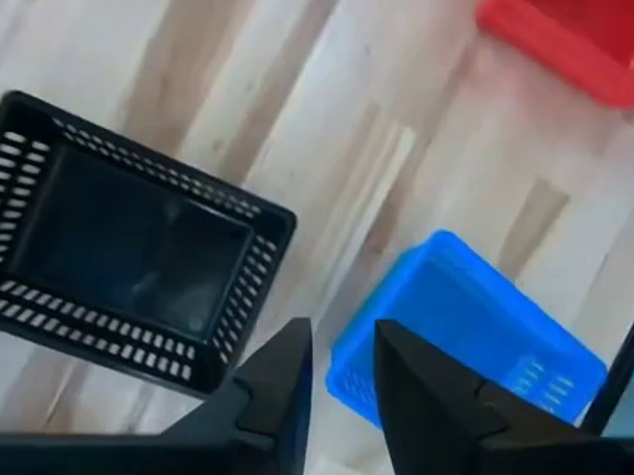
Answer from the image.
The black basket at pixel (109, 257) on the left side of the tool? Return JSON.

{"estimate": true}

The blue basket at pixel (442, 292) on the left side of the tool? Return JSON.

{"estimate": false}

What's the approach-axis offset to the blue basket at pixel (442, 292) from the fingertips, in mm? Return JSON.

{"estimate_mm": 209}

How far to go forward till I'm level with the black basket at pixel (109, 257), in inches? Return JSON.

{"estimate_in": 7.1}

